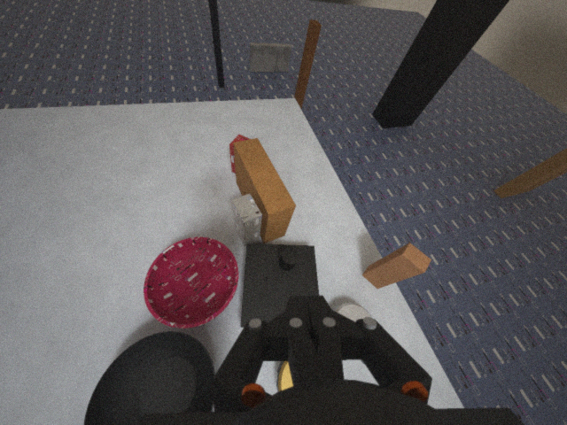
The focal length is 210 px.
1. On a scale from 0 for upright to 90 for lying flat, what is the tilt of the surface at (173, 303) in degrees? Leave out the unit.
51
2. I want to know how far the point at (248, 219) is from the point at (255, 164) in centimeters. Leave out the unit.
11.3
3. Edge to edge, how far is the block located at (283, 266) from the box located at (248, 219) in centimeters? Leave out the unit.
0.8
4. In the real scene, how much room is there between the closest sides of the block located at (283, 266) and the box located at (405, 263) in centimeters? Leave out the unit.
11.4
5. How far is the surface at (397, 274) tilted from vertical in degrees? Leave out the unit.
0
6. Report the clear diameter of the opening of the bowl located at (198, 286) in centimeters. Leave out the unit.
13.9
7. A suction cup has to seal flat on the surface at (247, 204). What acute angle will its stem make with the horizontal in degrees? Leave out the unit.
90
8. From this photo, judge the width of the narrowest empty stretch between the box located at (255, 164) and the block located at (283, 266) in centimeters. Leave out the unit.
1.5
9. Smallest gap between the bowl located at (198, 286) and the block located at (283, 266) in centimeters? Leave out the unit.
1.1
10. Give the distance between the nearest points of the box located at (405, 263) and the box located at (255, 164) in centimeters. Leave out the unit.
19.0
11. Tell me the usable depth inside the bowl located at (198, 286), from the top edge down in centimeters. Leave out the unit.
4.7
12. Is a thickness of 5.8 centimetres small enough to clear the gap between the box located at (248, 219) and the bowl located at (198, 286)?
no
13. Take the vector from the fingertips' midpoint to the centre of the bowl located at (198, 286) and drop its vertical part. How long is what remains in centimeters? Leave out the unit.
14.2
